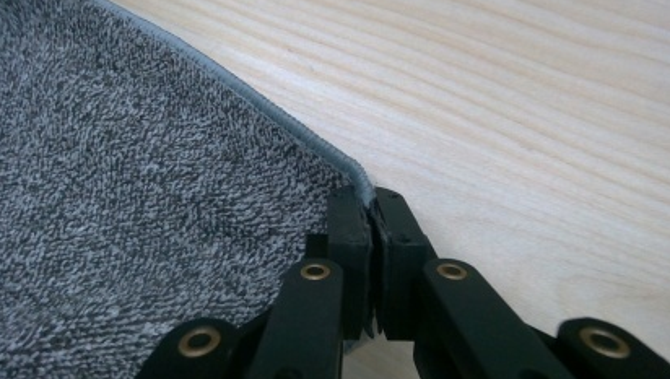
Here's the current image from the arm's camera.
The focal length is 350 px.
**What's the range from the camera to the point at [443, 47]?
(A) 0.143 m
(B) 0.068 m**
(A) 0.143 m

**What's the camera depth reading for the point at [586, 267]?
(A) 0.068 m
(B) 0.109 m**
(B) 0.109 m

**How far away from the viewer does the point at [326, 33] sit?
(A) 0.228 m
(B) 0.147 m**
(B) 0.147 m

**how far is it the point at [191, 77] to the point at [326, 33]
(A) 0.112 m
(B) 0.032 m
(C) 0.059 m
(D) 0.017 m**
(C) 0.059 m

